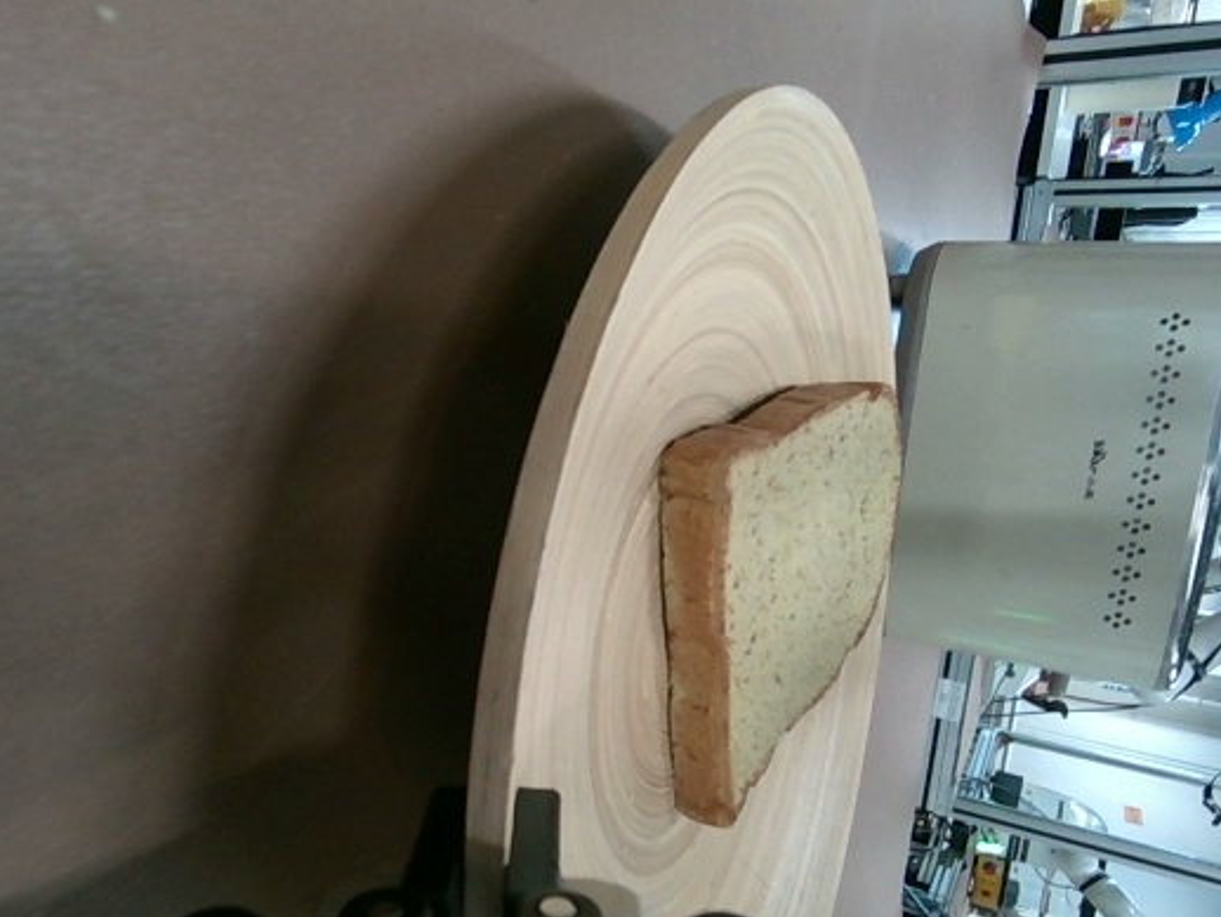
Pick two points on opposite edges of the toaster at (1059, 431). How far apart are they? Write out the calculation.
Real span ≈ 22.7 cm
Edge pixels: (1020, 663), (1091, 244)
Span in the image = √((1091 - 1020)² + (663 - 244)²) = 425 px
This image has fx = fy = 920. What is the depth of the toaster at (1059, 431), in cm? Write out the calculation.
Distance from the camera = focal length × real span / span in the image = 920 × 22.7 / 425 = 49.1 cm
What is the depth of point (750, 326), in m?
0.235
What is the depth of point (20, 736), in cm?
11.2
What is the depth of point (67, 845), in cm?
11.9
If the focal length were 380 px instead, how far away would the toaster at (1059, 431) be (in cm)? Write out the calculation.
Distance from the camera = focal length × real span / span in the image = 380 × 22.7 / 425 = 20.3 cm
